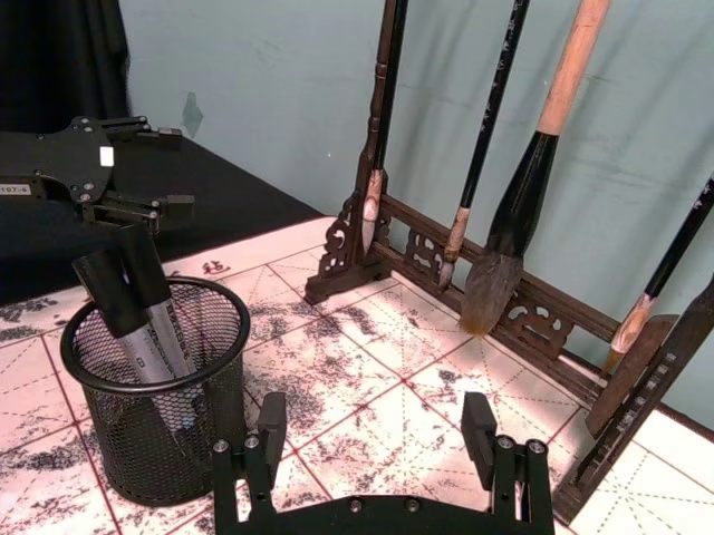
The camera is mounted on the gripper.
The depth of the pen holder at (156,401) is 20 centimeters.
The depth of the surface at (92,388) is 20 centimeters.
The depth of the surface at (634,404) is 24 centimeters.
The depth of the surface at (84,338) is 23 centimeters.
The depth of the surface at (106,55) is 80 centimeters.
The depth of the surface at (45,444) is 27 centimeters.
